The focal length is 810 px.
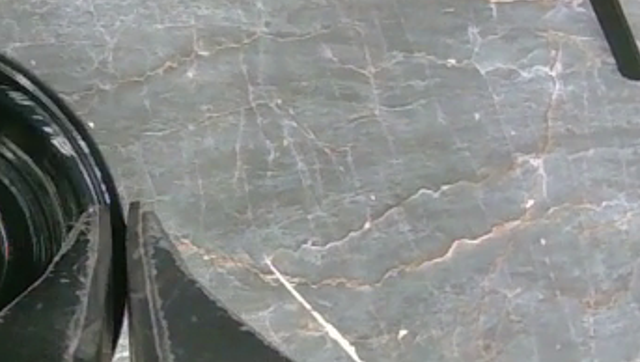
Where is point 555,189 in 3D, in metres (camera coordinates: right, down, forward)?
(0.084, 0.003, 0.326)

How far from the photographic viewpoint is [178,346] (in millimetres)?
84

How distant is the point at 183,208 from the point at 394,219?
7.7cm

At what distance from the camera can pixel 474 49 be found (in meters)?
0.321

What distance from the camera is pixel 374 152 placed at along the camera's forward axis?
0.302 meters

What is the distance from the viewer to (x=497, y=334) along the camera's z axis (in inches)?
12.28

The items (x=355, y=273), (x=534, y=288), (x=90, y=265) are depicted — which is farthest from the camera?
(x=534, y=288)

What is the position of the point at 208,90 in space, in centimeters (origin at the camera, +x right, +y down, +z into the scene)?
(-4.0, -3.2, 28.3)

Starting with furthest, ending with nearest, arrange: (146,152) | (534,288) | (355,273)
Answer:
1. (534,288)
2. (355,273)
3. (146,152)

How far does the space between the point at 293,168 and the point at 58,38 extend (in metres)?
0.095

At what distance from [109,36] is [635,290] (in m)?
0.214

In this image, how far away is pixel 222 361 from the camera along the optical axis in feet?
0.268

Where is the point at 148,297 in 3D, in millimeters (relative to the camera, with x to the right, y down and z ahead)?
(-21, 14, 99)

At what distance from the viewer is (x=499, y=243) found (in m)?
0.316

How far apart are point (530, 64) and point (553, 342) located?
102 mm

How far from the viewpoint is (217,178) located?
0.923 ft

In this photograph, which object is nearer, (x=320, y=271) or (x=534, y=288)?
(x=320, y=271)

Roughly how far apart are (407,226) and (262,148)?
60 mm

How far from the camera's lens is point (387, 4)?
310mm

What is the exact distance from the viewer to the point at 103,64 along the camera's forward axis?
0.271 m

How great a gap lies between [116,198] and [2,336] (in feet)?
0.226

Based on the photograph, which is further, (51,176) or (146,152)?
(146,152)
